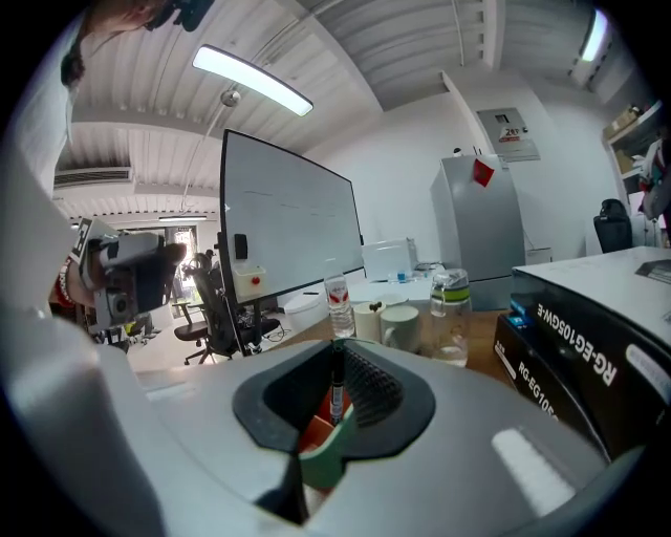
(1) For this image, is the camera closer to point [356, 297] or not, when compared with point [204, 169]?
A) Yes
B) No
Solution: A
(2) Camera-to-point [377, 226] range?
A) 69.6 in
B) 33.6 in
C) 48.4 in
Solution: A
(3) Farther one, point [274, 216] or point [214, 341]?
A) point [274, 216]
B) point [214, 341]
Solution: B
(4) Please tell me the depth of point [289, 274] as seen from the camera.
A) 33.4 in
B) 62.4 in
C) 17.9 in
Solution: A
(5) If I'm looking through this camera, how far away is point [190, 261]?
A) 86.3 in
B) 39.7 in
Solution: B
